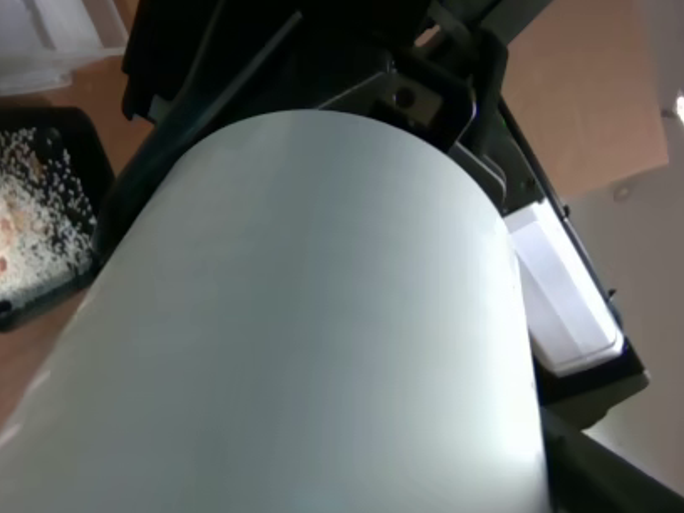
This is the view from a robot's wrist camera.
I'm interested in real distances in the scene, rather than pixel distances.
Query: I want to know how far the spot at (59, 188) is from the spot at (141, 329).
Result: ~58.6 cm
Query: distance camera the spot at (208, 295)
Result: ~6.9 cm
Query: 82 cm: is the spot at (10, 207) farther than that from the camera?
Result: no
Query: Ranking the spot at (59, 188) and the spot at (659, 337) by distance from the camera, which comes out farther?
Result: the spot at (659, 337)
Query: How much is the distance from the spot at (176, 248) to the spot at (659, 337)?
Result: ~401.7 cm
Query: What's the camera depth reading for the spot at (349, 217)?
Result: ~7.8 cm
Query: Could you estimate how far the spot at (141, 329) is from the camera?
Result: ~6.8 cm
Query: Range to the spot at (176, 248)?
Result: ~7.7 cm
